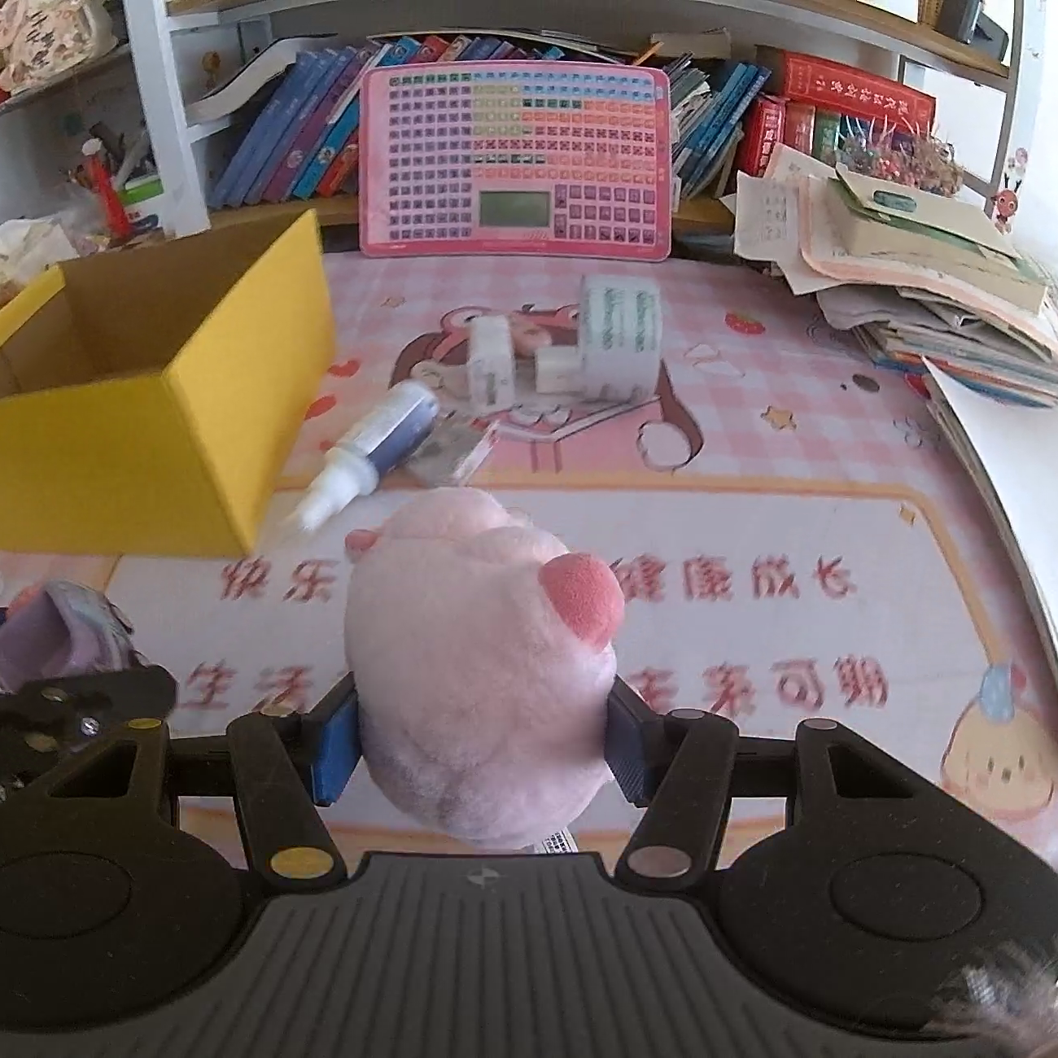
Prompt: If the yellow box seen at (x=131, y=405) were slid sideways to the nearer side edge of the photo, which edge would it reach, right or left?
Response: left

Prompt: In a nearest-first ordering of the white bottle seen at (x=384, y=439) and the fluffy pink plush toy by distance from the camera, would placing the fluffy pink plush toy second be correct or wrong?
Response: wrong

